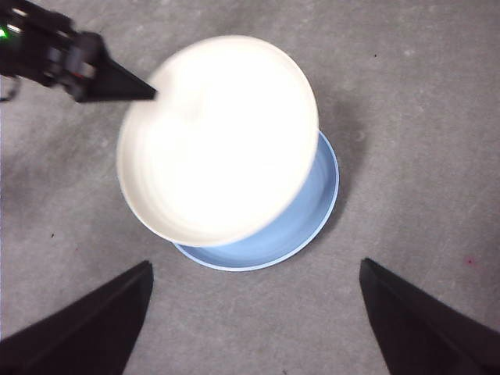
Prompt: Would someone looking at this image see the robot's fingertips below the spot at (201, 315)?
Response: No.

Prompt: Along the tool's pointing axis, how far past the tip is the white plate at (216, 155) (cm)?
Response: 22.6 centimetres.

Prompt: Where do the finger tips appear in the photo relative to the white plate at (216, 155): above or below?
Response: Below.

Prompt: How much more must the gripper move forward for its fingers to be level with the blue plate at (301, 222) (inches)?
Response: 8.6 inches.

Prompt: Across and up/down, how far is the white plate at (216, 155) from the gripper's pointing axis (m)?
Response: 0.040 metres to the left; 0.024 metres down.

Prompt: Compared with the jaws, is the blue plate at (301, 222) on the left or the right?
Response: Right.

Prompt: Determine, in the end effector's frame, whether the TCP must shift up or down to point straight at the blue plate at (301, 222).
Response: Down.

